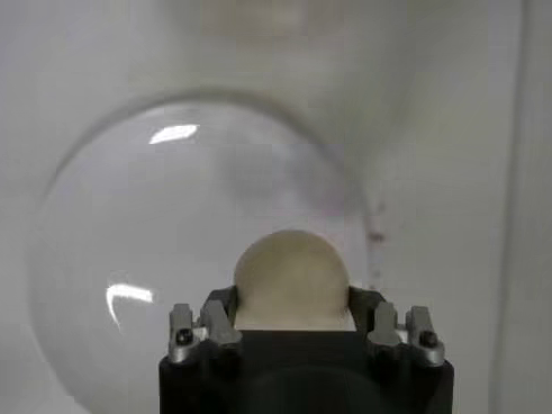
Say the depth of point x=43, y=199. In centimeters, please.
33.9 centimeters.
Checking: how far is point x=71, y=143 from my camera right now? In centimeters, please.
34.4 centimeters.
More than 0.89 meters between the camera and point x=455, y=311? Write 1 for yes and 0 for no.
0
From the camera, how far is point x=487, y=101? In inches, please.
16.0 inches.
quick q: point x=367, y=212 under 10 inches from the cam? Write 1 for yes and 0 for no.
0
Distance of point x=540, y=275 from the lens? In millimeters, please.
404 millimeters.
